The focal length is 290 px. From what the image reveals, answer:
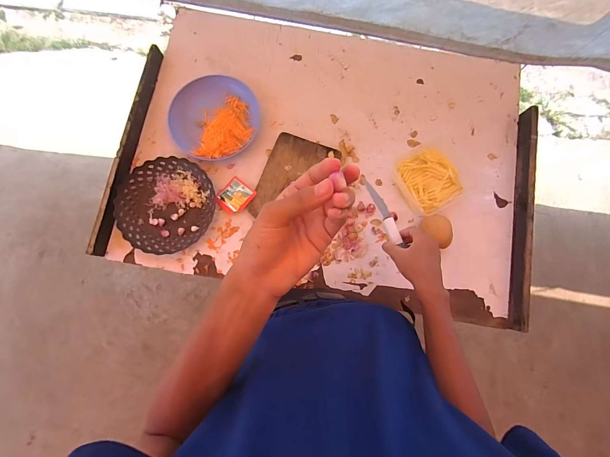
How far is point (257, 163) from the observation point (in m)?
0.72

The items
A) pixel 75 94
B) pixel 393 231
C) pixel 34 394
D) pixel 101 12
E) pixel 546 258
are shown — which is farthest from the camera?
pixel 101 12

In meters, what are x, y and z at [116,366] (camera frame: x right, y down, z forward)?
(-0.911, 0.668, 1.382)

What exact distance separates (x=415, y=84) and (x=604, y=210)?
152.9 centimetres

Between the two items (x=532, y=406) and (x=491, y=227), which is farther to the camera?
(x=532, y=406)

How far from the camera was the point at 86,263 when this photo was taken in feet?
4.75

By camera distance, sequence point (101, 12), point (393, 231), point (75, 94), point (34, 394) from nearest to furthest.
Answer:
point (393, 231) < point (34, 394) < point (75, 94) < point (101, 12)

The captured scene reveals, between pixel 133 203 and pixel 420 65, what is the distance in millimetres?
823

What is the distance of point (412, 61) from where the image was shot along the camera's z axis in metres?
0.78

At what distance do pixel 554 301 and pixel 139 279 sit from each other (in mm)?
2081

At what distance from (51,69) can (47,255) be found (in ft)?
3.79

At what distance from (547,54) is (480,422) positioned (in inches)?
40.73

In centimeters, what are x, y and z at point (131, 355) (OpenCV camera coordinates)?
(-83.4, 61.2, 137.6)

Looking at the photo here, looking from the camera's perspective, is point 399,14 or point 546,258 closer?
point 399,14

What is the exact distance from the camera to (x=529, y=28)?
808 mm

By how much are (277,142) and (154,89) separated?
1.183ft

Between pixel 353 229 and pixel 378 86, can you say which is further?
pixel 378 86

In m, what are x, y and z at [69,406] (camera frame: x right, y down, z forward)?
(-1.117, 0.846, 1.351)

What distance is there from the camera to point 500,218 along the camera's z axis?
2.308ft

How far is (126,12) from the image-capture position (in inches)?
76.83

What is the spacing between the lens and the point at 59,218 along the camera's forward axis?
1567 millimetres

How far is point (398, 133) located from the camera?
74.2cm

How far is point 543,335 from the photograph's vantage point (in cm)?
145.6
